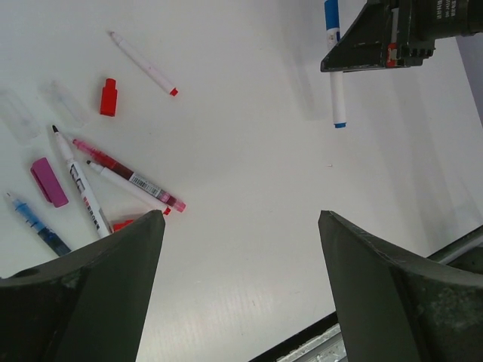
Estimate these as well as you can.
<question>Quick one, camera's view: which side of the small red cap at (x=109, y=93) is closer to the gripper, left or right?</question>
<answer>right</answer>
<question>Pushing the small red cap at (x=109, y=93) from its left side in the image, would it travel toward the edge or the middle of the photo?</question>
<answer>the middle</answer>
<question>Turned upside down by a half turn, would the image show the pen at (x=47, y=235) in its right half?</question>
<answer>yes</answer>
